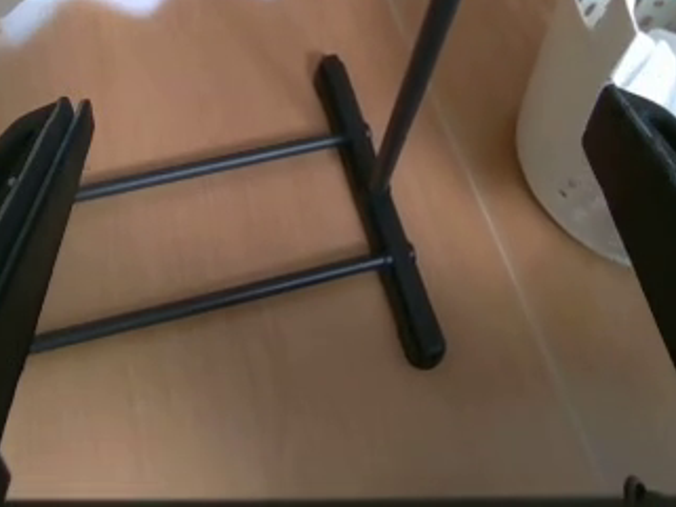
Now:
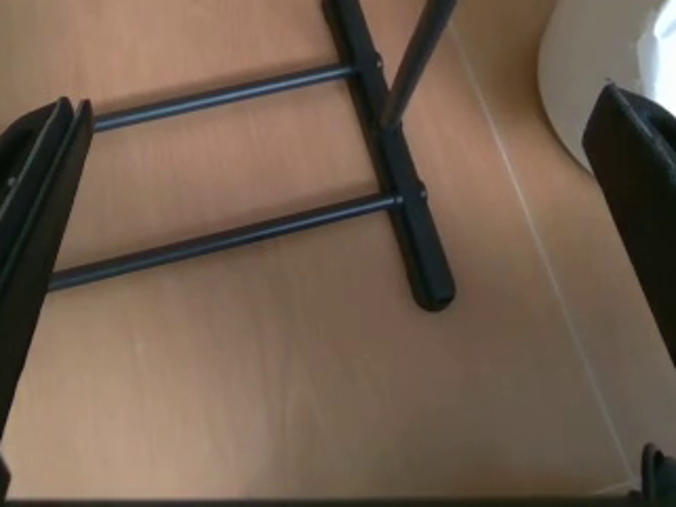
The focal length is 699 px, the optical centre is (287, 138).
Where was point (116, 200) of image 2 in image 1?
[119, 262]
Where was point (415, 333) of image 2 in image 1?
[407, 390]
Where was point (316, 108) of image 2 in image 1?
[310, 175]
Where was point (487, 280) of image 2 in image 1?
[476, 337]
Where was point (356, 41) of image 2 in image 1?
[346, 112]
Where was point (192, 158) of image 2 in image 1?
[192, 222]
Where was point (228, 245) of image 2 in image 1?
[226, 303]
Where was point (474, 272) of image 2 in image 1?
[463, 329]
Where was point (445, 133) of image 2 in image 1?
[431, 198]
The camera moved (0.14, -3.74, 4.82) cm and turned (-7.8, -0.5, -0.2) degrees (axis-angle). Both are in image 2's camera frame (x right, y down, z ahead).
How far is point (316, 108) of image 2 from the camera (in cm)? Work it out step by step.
In image 1: (310, 175)
Lens distortion: small
Without the rotation = (310, 175) rotated by (7.8, 0.5, 0.2) degrees = (316, 80)
Shift in y = 80 - 108 = -28 px
Pixels from centre = 80 - 138 = -58 px
Depth = (focal length * move down - pixels from centre * move ahead) / shift = (699 * (-3.74) - (-58) * 4.82) / (-28) = (-2614.26 - (-279.56)) / (-28) = -2334.7 / (-28) = 83.4 cm
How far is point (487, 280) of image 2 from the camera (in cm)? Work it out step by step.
In image 1: (476, 337)
Lens distortion: small
Without the rotation = (476, 337) rotated by (7.8, 0.5, 0.2) degrees = (477, 238)
Shift in y = 238 - 280 = -42 px
Pixels from centre = 238 - 138 = 100 px
Depth = (focal length * move down - pixels from centre * move ahead) / shift = (699 * (-3.74) - 100 * 4.82) / (-42) = (-2614.26 - 482) / (-42) = -3096.26 / (-42) = 73.7 cm
